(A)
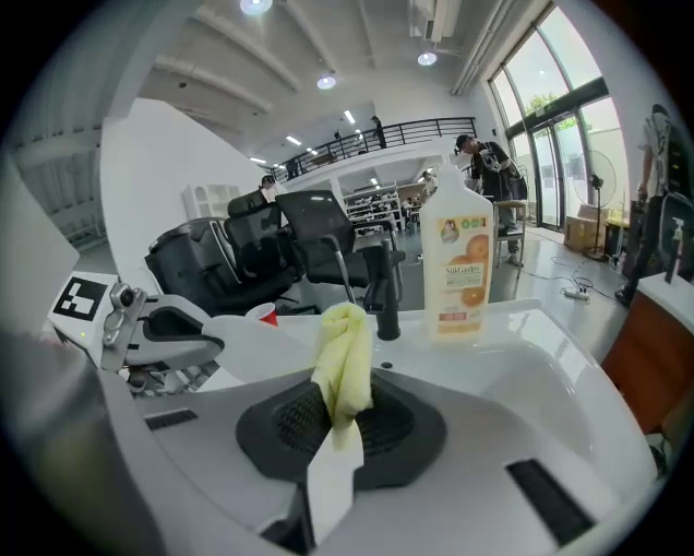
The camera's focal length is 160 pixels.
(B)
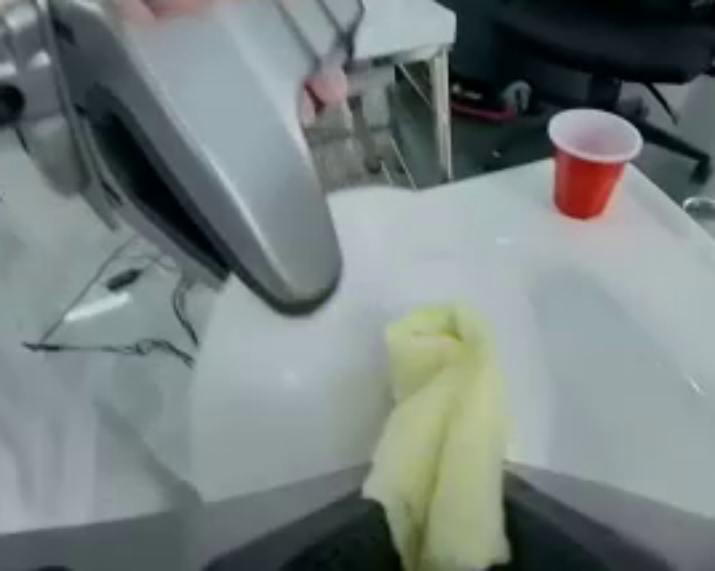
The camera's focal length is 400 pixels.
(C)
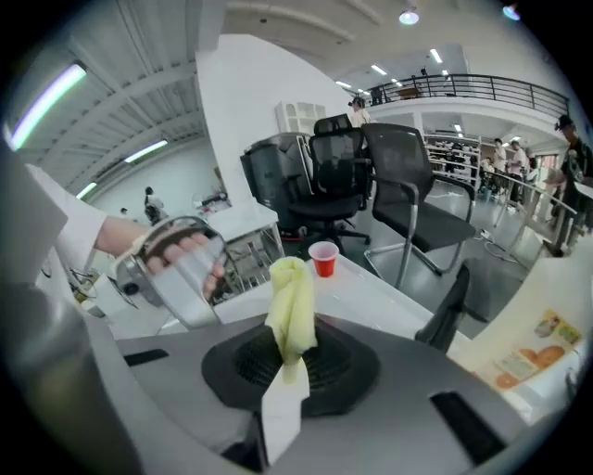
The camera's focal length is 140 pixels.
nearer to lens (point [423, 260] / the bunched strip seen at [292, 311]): The bunched strip seen at [292, 311].
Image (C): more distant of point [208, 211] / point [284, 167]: Point [208, 211].
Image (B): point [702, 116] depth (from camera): 922 mm.
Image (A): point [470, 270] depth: 193 mm.
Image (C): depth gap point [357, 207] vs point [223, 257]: 733 mm.
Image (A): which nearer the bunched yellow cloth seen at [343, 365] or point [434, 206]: The bunched yellow cloth seen at [343, 365].
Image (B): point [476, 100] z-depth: 1225 mm.
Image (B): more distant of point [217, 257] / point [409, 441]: Point [217, 257].
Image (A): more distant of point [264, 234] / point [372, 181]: Point [372, 181].
